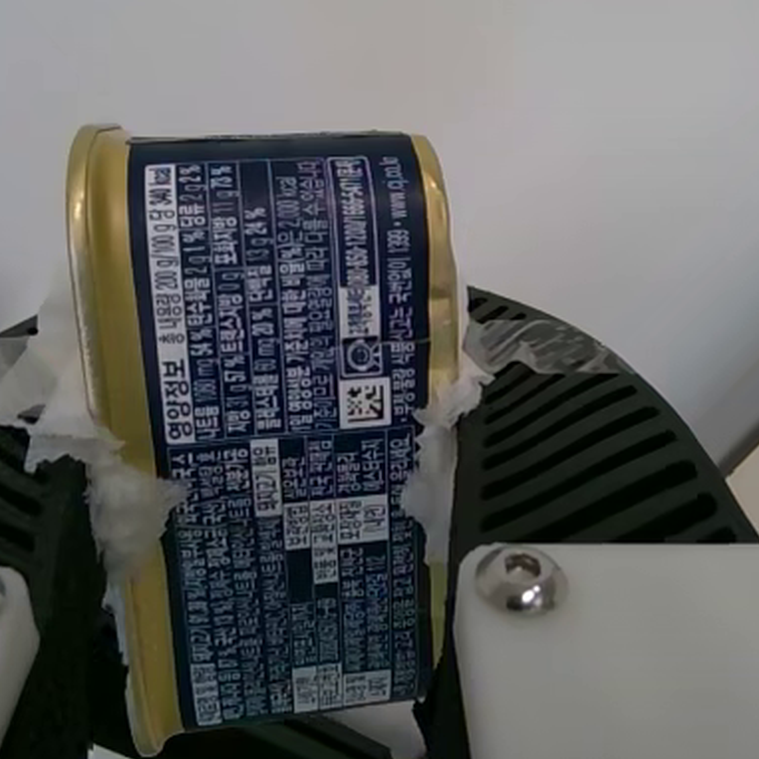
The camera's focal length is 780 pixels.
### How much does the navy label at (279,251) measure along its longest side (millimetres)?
80 millimetres

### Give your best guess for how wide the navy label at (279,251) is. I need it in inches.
1.3 inches

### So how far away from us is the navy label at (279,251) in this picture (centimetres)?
9.7 centimetres

